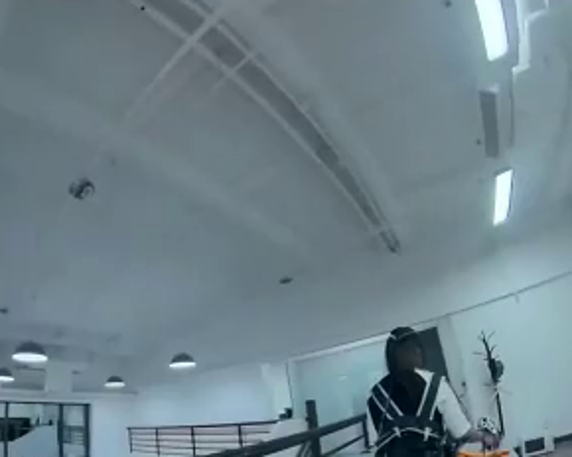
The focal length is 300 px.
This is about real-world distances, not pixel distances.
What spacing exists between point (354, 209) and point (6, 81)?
13.325ft

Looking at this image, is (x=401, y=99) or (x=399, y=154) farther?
(x=399, y=154)

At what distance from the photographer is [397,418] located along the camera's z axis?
1241 mm

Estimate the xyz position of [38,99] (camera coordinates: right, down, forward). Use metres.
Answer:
(-1.759, -1.168, 1.820)

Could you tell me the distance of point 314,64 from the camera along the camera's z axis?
239.8 cm

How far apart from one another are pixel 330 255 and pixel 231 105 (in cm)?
333.1

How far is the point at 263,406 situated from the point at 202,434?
1424 mm

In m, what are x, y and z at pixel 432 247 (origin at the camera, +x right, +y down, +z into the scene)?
(2.441, 0.214, 5.226)

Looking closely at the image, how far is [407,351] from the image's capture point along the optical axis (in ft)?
4.63

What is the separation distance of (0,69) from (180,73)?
1341 mm

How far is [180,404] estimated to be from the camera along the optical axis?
5.24m

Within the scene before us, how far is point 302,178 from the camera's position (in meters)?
3.60

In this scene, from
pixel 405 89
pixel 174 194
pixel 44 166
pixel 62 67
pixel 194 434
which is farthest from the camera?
pixel 194 434

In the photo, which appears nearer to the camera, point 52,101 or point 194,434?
point 52,101

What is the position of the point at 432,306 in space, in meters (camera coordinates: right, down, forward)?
(2.422, 1.111, 4.927)

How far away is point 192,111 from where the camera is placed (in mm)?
2497

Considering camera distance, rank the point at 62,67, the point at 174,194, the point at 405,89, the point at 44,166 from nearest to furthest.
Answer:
1. the point at 62,67
2. the point at 44,166
3. the point at 405,89
4. the point at 174,194

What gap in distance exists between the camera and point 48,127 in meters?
2.02

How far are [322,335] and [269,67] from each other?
4453 millimetres

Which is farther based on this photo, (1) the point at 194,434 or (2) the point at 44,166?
(1) the point at 194,434

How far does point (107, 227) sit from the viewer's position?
3.20 metres

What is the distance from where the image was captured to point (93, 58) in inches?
72.19

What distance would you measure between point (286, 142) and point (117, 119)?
62.49 inches
